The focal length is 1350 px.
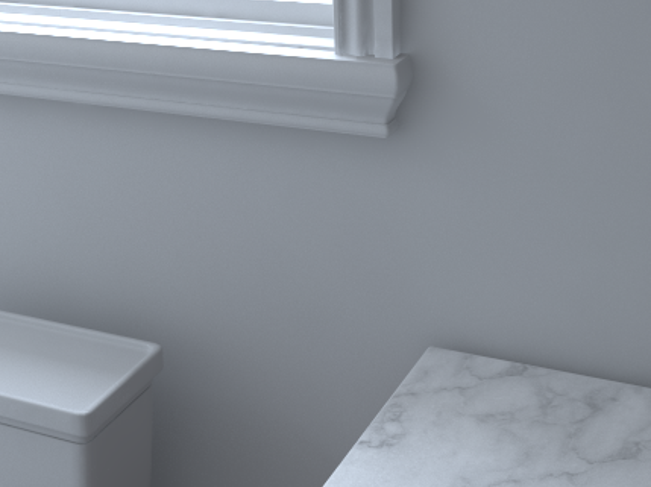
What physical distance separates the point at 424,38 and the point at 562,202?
24 cm

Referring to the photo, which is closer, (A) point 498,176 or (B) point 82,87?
(A) point 498,176

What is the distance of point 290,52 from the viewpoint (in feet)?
5.22

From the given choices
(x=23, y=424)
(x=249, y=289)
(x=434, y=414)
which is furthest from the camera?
(x=249, y=289)

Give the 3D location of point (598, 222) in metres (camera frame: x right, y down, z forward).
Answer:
(0.30, -0.03, 1.56)

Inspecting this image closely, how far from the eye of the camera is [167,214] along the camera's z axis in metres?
1.80

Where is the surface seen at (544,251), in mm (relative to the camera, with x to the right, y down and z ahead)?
(250, 7, 1600)

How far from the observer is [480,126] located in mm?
1569

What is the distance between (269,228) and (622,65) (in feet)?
1.64

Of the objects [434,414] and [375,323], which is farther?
[375,323]

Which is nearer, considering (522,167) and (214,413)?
(522,167)

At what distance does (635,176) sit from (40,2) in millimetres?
815

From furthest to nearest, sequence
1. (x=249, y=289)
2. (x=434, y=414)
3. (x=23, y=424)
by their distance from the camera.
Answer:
(x=249, y=289), (x=23, y=424), (x=434, y=414)

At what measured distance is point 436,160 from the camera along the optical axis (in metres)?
1.61

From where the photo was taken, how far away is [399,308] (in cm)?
171

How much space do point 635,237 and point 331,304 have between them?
15.6 inches

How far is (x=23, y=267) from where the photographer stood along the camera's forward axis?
194 cm

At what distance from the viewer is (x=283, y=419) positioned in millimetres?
1850

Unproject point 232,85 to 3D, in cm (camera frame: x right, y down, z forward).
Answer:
(-11, -19, 163)

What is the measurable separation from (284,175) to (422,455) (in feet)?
1.36

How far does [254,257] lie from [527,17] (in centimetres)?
49

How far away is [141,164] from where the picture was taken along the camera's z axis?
178cm

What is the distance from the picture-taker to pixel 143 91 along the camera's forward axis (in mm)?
1702
